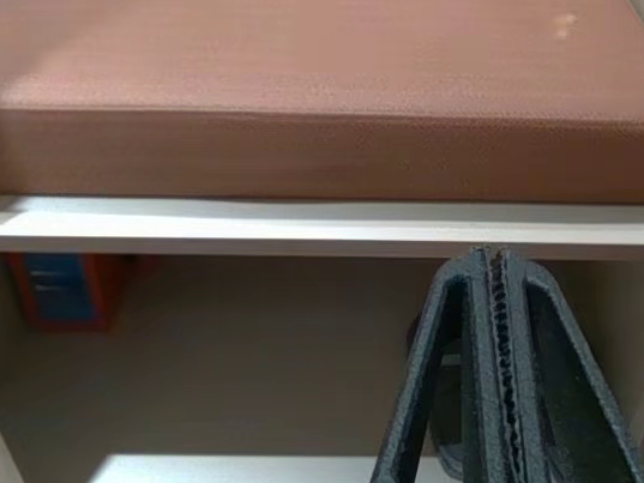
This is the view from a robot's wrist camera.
Depth comparison of the point at <306, 309> and the point at <533, 124>: the farther is the point at <306, 309>.
Seen from the camera, the point at <65, 470> lies at a depth of 90.2 centimetres.
The range from the camera to the point at <417, 38> is 73.3 centimetres.
Measured from the camera, the point at <281, 260> is 115.7 centimetres away.
The camera sees the point at <637, 265> at a depth of 77.5 centimetres.
The estimated depth of the point at <623, 83> from the camera is 65.2 centimetres.
The vector from the point at <65, 470> to the point at <637, 265> has a length of 67.2 centimetres.
A string stretched from the point at <533, 124> to the point at <417, 38> would measure 16.3 centimetres.
